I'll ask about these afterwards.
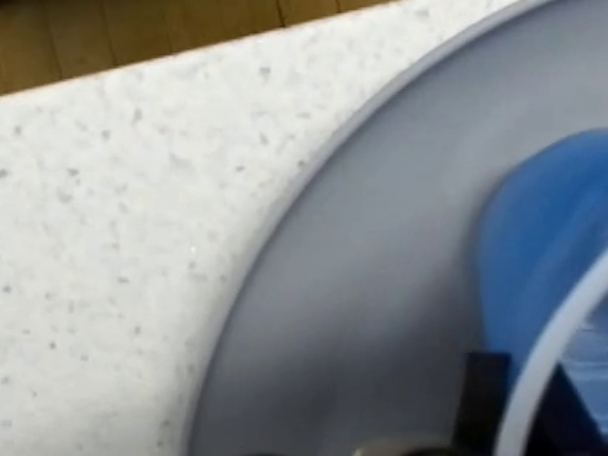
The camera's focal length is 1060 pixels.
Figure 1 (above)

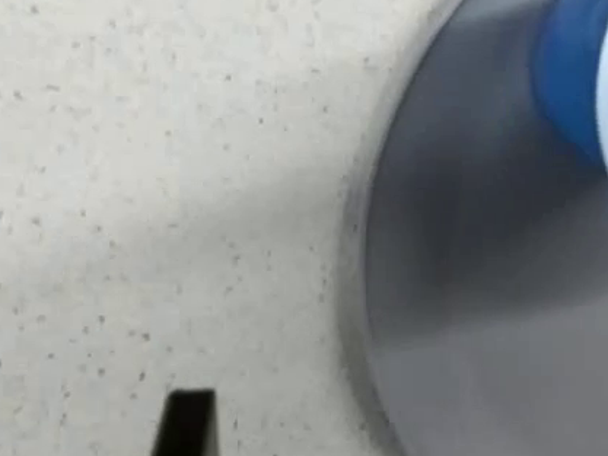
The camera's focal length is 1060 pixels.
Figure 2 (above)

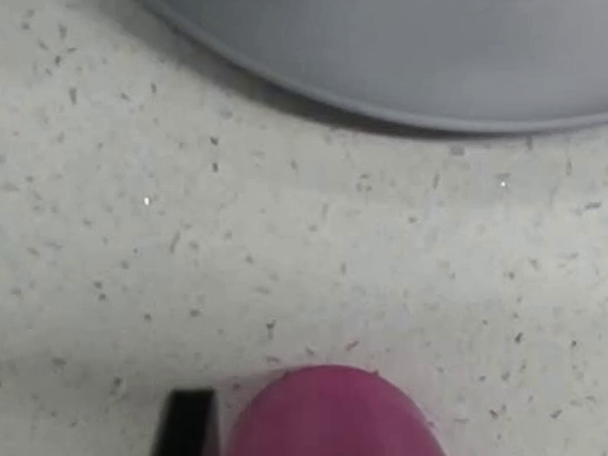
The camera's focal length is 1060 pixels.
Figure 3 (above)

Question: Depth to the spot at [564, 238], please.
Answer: 11.1 inches

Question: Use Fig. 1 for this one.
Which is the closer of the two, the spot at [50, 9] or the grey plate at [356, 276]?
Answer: the grey plate at [356, 276]

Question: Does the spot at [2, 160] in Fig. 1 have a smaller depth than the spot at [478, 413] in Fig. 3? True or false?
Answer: true

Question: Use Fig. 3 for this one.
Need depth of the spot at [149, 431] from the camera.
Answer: 11.6 inches

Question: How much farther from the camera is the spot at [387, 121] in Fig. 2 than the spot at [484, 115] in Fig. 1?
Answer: 3.4 inches

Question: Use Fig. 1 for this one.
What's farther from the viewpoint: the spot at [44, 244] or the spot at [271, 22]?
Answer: the spot at [271, 22]

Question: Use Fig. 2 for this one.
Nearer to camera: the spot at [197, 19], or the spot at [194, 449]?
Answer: the spot at [194, 449]

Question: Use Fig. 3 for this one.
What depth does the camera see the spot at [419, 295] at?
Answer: 11.3 inches

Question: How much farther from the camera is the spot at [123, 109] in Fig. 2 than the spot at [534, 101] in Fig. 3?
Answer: 3.0 inches

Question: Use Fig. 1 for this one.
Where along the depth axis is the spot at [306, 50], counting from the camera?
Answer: 9.8 inches

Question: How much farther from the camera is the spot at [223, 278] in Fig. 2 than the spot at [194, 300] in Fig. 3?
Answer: 2.6 inches

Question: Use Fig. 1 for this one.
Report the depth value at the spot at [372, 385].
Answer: 9.8 inches

